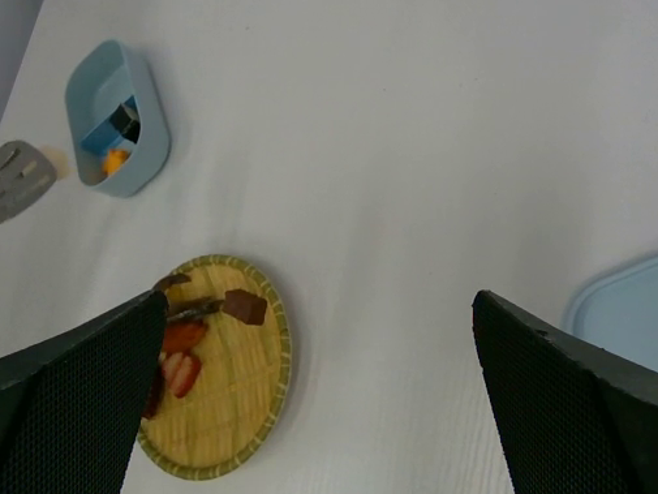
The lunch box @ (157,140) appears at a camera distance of 20.4 inches.
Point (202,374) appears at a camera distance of 17.0 inches.
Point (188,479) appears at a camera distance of 15.6 inches.
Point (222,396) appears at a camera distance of 16.3 inches.
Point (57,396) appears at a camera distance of 3.6 inches.
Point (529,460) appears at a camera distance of 4.3 inches.
